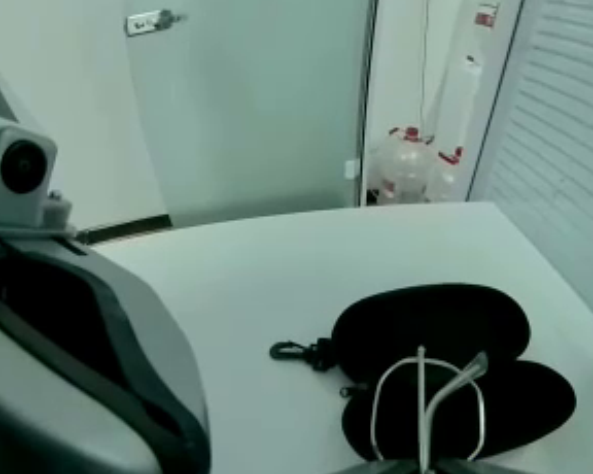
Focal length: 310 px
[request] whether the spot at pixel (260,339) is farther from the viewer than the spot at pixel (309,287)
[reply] nope
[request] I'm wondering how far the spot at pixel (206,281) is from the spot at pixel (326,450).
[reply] 20.5 cm
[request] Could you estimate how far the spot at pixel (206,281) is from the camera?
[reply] 32.6 cm
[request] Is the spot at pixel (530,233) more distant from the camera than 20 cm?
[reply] yep
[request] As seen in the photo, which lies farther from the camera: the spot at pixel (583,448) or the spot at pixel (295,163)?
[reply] the spot at pixel (295,163)
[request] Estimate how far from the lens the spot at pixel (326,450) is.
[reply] 17.3 cm
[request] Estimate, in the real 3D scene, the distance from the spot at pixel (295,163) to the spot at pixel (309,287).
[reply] 115.2 cm
